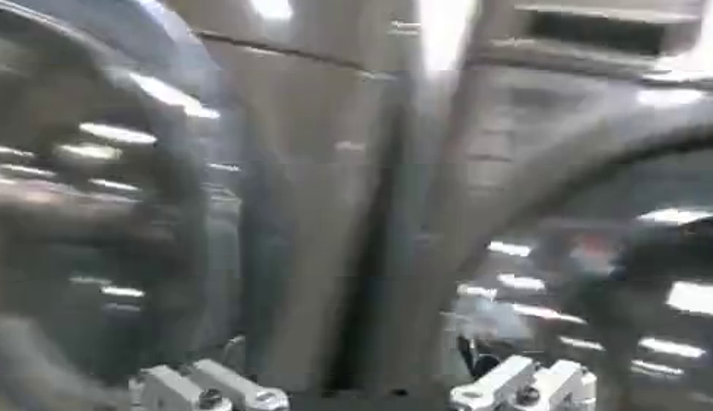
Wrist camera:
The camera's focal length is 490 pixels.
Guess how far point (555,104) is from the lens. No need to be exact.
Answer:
595 millimeters
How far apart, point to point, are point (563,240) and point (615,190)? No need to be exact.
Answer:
79 millimeters
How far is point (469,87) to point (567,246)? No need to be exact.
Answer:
233 millimeters
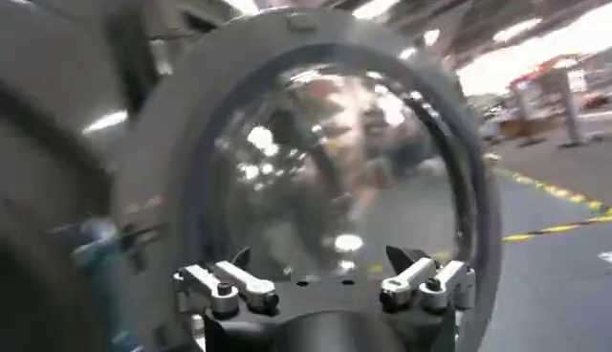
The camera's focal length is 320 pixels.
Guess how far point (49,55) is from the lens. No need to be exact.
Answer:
347 millimeters
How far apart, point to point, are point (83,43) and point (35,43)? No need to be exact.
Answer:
64 millimeters
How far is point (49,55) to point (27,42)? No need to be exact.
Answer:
21 millimeters
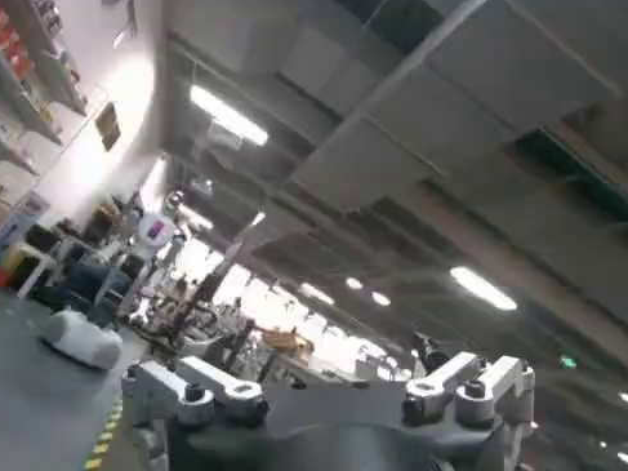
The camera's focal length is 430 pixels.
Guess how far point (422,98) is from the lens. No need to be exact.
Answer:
3398 millimeters
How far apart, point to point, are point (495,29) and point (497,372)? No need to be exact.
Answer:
2912 millimeters
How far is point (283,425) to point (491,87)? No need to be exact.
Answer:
3252 millimeters
